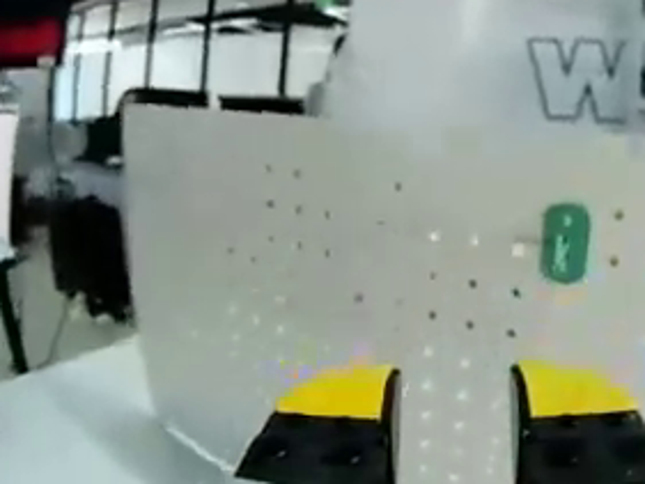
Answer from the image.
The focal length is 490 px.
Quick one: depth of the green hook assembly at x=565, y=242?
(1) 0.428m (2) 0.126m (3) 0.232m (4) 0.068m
3
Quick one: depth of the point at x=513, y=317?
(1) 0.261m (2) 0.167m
1
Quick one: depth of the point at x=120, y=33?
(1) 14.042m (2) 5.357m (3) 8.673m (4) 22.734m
2
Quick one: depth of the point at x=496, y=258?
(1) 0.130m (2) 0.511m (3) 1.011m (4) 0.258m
4
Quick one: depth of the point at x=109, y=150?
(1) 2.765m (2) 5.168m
1
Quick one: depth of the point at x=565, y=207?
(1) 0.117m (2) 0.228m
2
